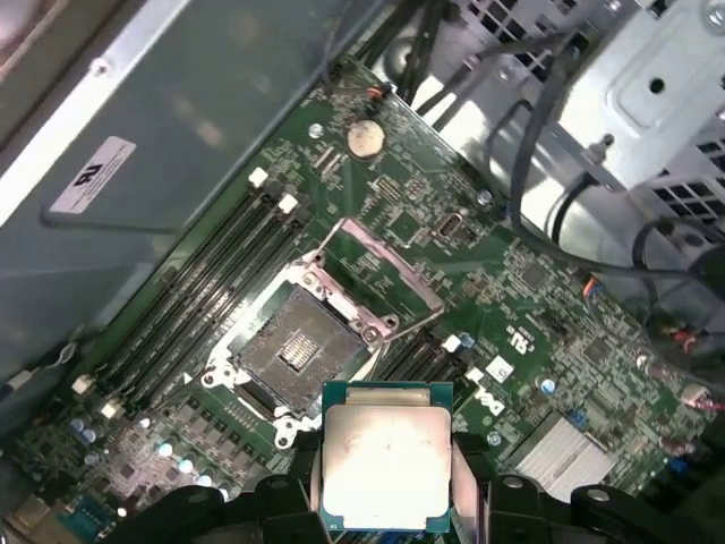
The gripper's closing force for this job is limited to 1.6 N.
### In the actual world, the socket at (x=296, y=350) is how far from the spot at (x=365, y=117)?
13.6 cm

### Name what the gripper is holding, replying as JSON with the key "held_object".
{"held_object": "CPU"}

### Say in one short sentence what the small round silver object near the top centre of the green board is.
It is a coin cell battery.

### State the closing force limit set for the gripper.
1.6 N

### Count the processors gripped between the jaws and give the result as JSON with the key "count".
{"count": 1}

